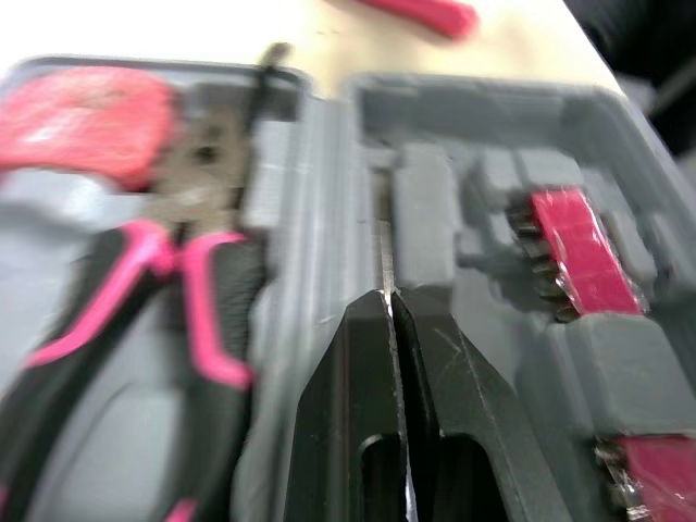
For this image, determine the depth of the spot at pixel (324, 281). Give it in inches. 4.4 in
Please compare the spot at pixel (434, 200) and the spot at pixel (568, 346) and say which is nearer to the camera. the spot at pixel (568, 346)
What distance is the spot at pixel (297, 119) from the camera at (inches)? 6.2 in
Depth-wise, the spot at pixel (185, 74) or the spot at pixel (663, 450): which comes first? the spot at pixel (663, 450)
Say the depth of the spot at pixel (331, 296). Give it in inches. 4.3 in
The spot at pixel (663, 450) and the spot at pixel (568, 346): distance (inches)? 1.1 in
